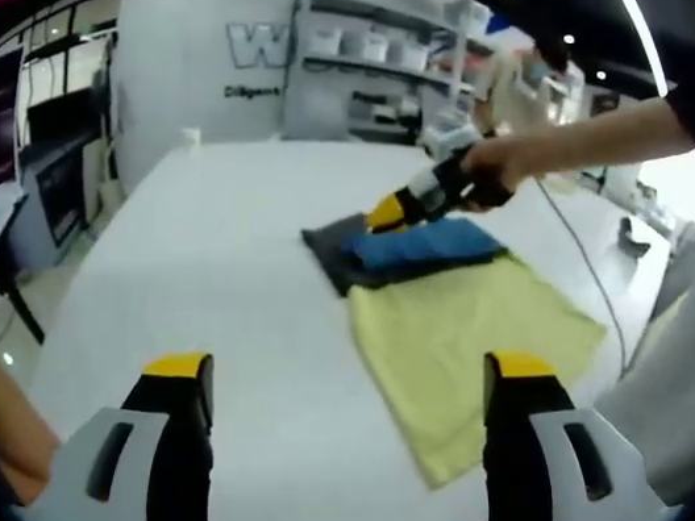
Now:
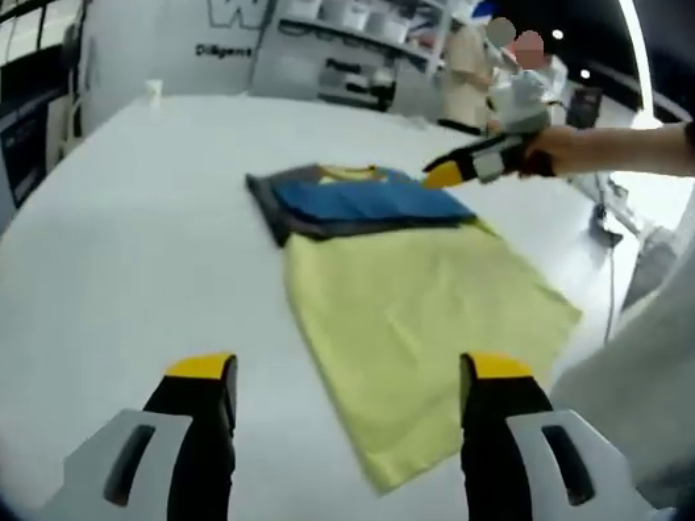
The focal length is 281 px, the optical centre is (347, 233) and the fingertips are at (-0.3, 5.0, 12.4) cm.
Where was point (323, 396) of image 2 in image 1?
[388, 419]
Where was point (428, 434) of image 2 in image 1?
[469, 439]
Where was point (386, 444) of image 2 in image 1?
[436, 447]
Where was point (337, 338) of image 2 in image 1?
[395, 373]
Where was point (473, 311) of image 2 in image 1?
[506, 336]
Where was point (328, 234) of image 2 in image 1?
[382, 282]
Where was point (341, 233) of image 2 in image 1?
[393, 280]
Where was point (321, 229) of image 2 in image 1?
[376, 278]
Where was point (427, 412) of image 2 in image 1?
[467, 423]
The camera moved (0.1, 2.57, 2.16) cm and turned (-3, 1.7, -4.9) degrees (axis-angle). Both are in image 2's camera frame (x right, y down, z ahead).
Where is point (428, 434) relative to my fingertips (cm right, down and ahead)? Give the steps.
Match in image 1: (469, 439)
Lens distortion: too large to triangulate
Estimated depth ≈ 16.6 cm
Right of the camera ≈ 6.2 cm
Down from the camera ≈ 15.3 cm
From the fingertips = (right, down, depth) - fingertips = (6.2, 15.3, 16.6) - (-0.3, 5.0, 12.4) = (6.5, 10.3, 4.2) cm
Between the fingers? no
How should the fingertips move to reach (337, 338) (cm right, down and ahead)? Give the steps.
Match in image 1: (395, 373)
Lens distortion: too large to triangulate
Estimated depth ≈ 23.6 cm
Right of the camera ≈ -0.9 cm
Down from the camera ≈ 9.3 cm
From the fingertips = (right, down, depth) - fingertips = (-0.9, 9.3, 23.6) - (-0.3, 5.0, 12.4) = (-0.6, 4.3, 11.2) cm
Between the fingers? no
